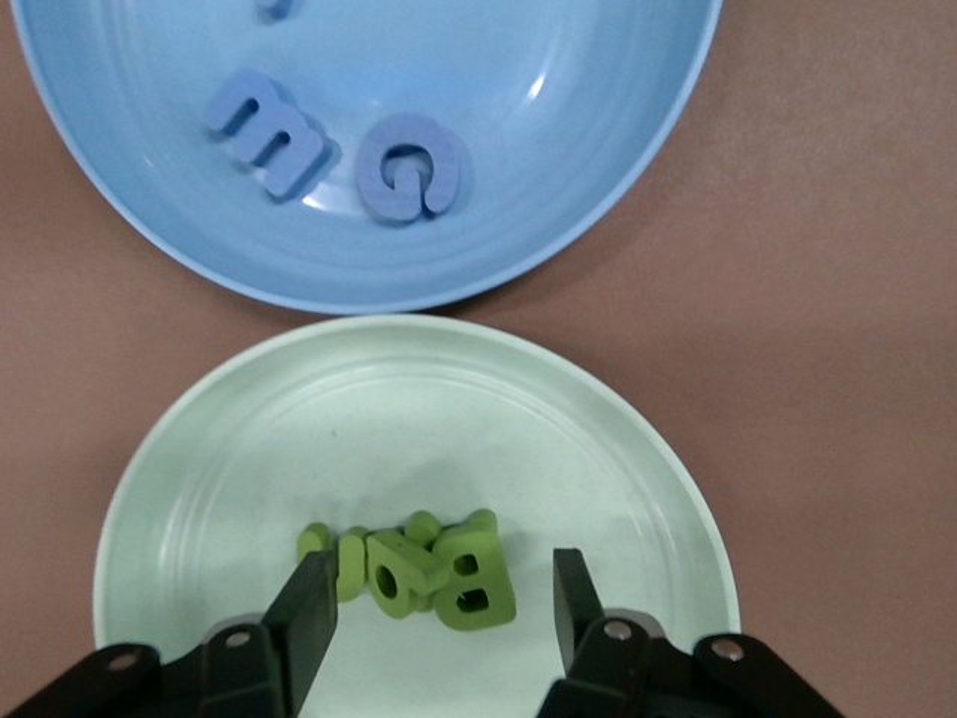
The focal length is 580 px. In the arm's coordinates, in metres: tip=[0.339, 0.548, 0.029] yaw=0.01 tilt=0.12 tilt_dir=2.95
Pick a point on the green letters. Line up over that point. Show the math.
Green letters: at (419, 567)
Going straight down, the gripper lands at: (452, 550)
Gap right in the picture ≈ -0.009 m
Gap up in the picture ≈ -0.003 m
Picture right, in the arm's axes = (cos(yaw), sin(yaw)) = (cos(0.01), sin(0.01)) = (1.000, 0.010)
Picture up, in the arm's axes = (-sin(yaw), cos(yaw)) = (-0.010, 1.000)
Move = gap right * picture right + gap up * picture up = -0.009 * (1.000, 0.010) + (-0.003) * (-0.010, 1.000) = (-0.009, -0.003) m
Goal = tip + move = (0.339, 0.548) + (-0.009, -0.003) = (0.330, 0.545) m
Length of the move = sqrt((-0.009)^2 + (-0.003)^2) = 0.009 m
Already lined up (within 0.02 m)? 0.009 < 0.02, so yes
